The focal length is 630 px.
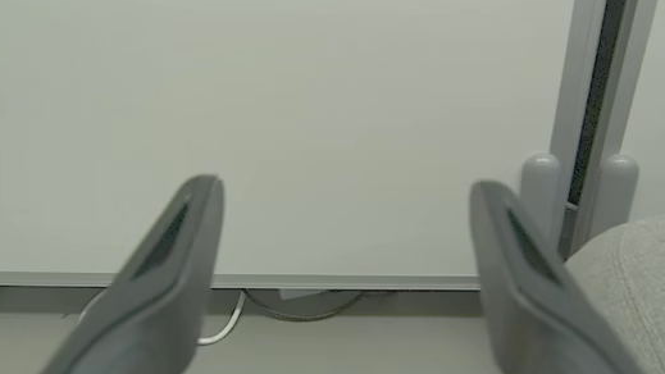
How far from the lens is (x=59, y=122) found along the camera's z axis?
2.120ft

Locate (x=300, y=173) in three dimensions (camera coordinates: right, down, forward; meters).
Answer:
(-0.035, -0.014, 0.665)

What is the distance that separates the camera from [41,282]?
0.753 meters

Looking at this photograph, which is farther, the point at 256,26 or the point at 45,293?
the point at 45,293

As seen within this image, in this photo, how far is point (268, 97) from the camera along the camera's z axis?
2.045 ft

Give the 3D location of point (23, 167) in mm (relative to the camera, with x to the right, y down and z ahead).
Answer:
(-331, -21, 675)

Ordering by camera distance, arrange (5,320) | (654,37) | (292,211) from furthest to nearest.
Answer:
(5,320) → (292,211) → (654,37)

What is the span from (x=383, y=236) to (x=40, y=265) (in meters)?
0.402

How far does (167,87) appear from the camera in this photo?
622 mm

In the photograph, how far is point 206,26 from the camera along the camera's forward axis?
588 mm

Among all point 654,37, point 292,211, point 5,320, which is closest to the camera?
point 654,37

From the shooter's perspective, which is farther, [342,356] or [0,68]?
[342,356]

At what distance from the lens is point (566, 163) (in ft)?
2.128

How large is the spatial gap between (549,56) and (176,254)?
56.7 cm

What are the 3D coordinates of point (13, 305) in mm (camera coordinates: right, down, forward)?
(-410, 152, 814)

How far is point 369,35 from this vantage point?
586mm

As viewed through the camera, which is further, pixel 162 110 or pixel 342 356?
pixel 342 356

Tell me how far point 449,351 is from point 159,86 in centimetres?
44.0

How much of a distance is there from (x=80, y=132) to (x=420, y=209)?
367mm

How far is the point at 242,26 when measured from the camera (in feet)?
1.926

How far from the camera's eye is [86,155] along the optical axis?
2.178 feet

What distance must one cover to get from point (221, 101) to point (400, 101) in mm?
179

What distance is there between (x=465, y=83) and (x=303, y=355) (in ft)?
1.196
